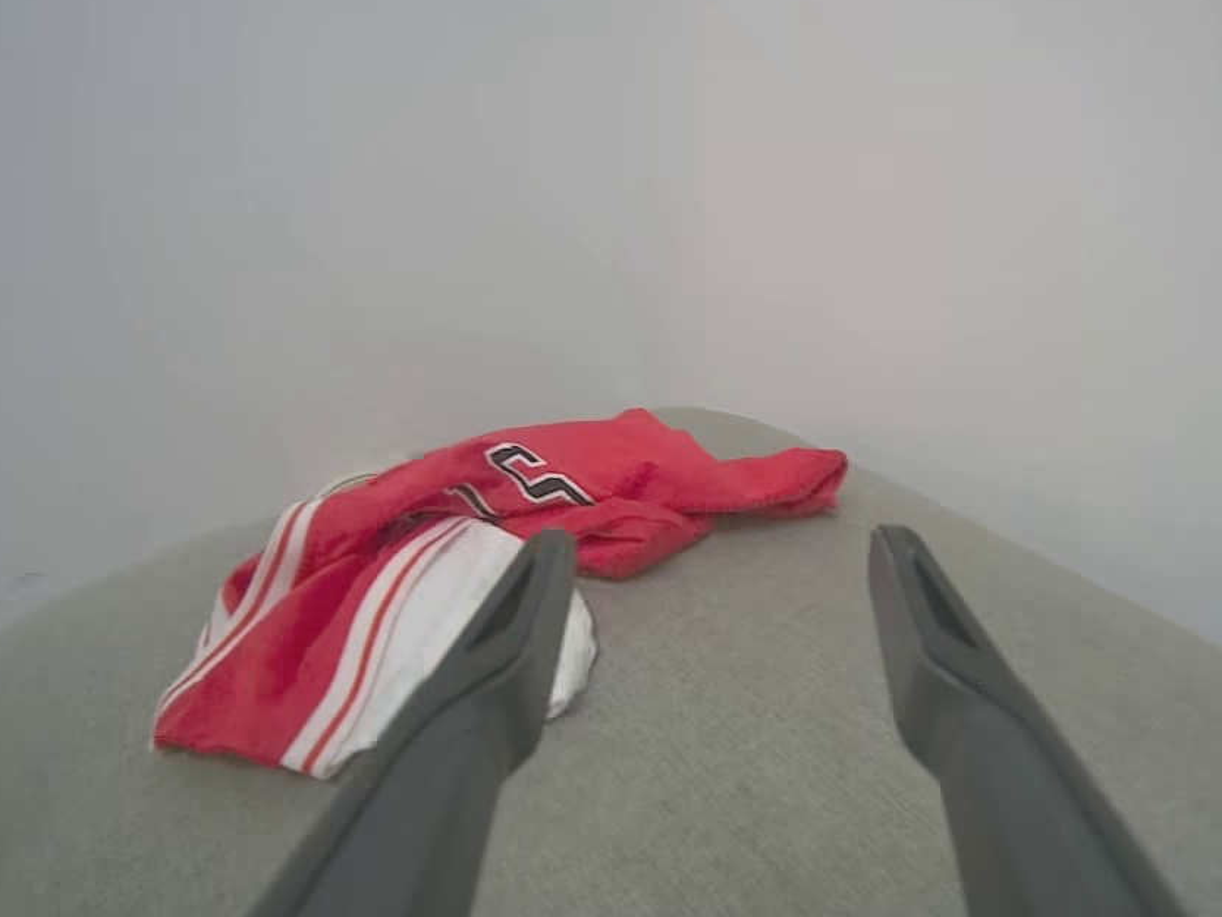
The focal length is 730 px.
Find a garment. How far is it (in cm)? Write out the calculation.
Pixel: (344, 609)
Edge pixels: (155, 725), (690, 438)
Size in pixels = sqrt((690 - 155)^2 + (725 - 438)^2) = 607 px
True size: about 27.6 cm
Depth = focal length * true size / size in pixels = 730 * 27.6 / 607 = 33.2 cm
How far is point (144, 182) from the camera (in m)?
0.731
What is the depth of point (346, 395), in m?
0.922
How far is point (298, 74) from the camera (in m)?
0.772
